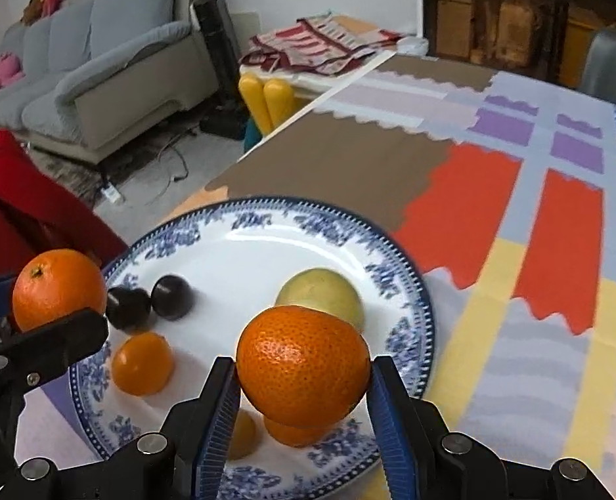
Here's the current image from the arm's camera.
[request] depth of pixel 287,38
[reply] 132.7 centimetres
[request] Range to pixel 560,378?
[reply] 18.8 centimetres
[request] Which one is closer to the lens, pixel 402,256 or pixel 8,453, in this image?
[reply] pixel 8,453
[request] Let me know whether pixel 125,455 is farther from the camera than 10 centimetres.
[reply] no
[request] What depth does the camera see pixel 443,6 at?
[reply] 105.2 centimetres
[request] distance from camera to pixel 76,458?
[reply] 18.1 centimetres
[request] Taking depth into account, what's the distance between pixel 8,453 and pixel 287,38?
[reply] 149.7 centimetres
